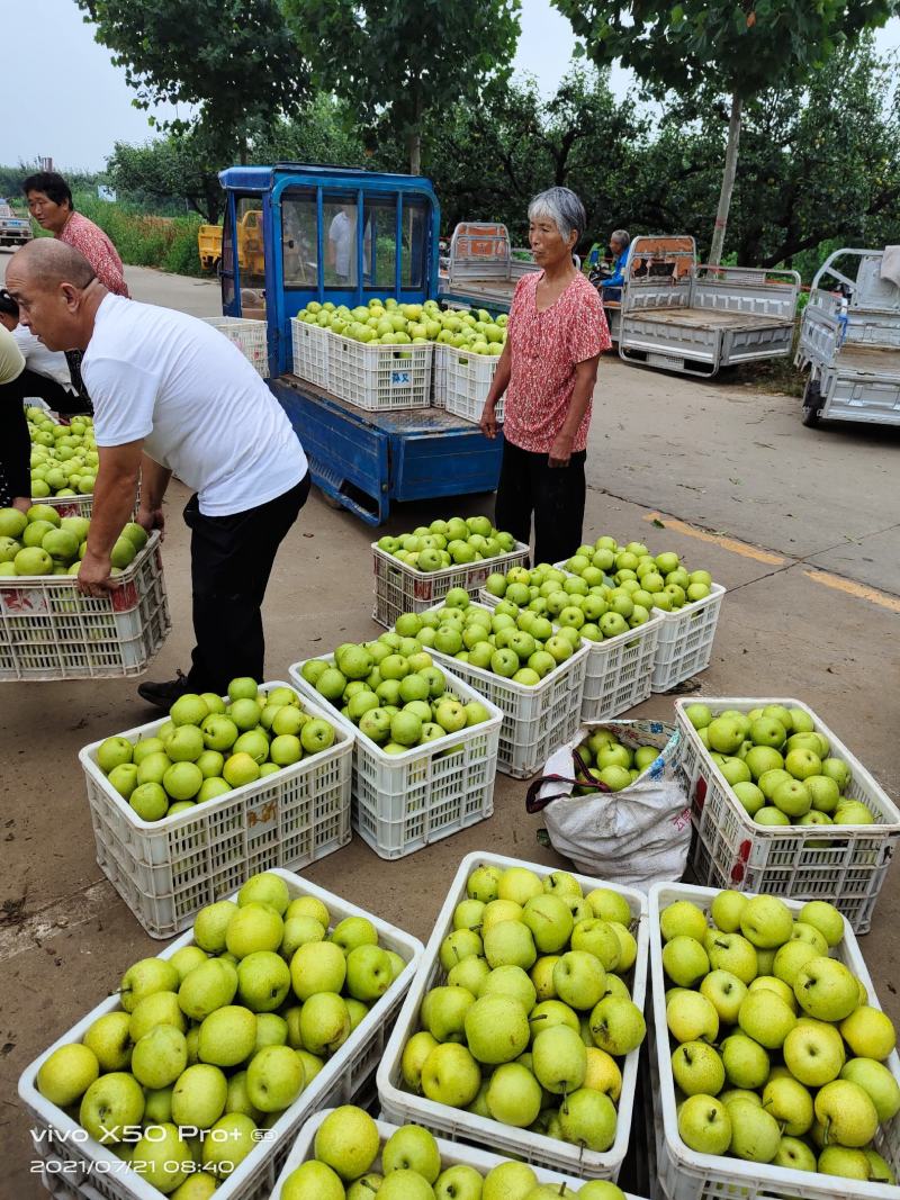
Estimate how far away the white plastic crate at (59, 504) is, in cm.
471.5
